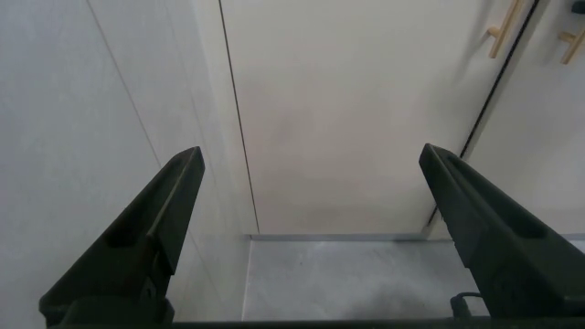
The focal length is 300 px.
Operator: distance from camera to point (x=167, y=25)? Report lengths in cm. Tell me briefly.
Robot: The camera is separated from point (x=167, y=25) by 27 cm.
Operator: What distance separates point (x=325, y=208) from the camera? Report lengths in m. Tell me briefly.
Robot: In this image, the depth of point (x=325, y=208) is roughly 0.62 m.
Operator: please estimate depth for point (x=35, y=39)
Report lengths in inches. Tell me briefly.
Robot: The camera is separated from point (x=35, y=39) by 5 in.
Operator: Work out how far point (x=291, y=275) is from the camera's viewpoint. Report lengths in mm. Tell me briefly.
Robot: From where the picture was taken, point (x=291, y=275) is about 738 mm away.
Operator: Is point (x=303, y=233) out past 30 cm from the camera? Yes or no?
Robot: Yes.
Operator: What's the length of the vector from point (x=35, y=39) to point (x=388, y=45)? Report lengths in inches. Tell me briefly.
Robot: From point (x=35, y=39) to point (x=388, y=45) it is 14 in.
